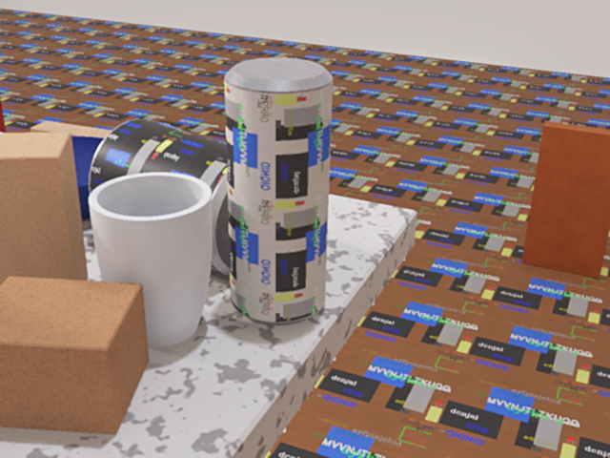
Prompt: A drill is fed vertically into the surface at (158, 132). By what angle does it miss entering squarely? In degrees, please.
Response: Approx. 4 degrees.

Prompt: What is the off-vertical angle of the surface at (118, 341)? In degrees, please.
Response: Approx. 1 degree.

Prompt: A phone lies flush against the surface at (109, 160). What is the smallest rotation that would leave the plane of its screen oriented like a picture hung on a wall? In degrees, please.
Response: Approx. 35 degrees.

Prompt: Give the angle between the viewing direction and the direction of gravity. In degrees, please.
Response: Approx. 64 degrees.

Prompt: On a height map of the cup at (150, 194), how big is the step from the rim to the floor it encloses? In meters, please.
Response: Approx. 0.068 m.

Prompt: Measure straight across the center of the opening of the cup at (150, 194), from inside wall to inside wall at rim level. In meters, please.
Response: Approx. 0.052 m.

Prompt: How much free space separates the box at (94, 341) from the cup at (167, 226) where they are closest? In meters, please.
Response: Approx. 0.003 m.

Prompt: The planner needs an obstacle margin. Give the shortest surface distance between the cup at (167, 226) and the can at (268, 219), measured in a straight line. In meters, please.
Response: Approx. 0.011 m.

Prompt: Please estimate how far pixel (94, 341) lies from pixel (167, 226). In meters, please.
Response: Approx. 0.065 m.

